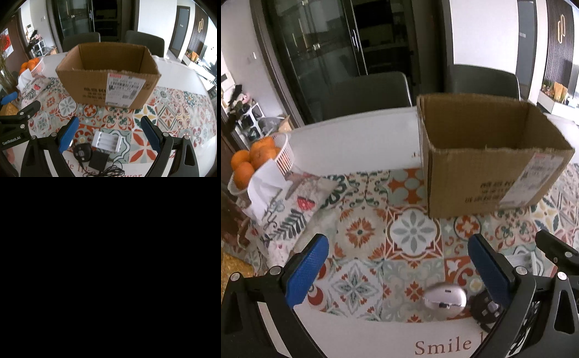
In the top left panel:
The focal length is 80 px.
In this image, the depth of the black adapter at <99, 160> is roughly sixteen centimetres.
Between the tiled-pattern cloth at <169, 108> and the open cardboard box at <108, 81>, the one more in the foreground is the open cardboard box.
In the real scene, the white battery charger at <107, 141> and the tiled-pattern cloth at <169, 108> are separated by twenty-five centimetres, point to point.
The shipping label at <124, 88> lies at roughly eighteen centimetres from the camera.
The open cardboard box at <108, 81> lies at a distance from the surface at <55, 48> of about one hundred eighty-four centimetres.
